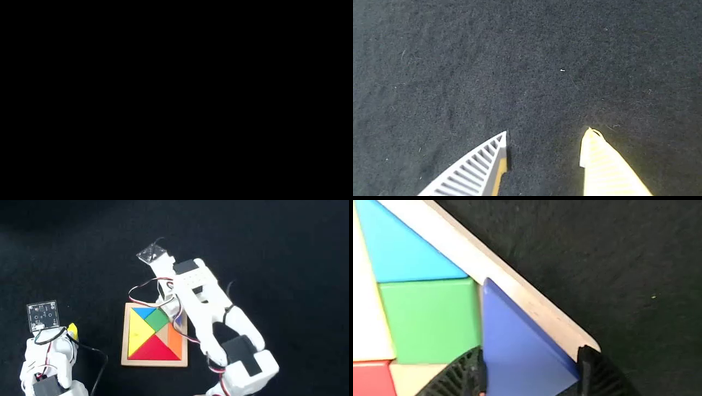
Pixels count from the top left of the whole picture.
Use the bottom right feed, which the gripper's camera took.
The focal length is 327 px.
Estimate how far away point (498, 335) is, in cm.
11.4
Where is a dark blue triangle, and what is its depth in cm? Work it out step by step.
Position in the image: (519, 356)
Edge pixels: (483, 358), (569, 357)
Size in the image = √((569 - 483)² + (358 - 357)²) = 86 px
Real size ≈ 3.2 cm
Distance from the camera = focal length · real size / size in the image = 327 · 3.2 / 86 = 12.2 cm
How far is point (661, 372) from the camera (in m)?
0.143
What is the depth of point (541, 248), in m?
0.123
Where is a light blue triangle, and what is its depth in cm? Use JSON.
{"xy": [403, 244], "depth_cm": 11.9}
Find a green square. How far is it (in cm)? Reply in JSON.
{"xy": [428, 321], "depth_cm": 13.0}
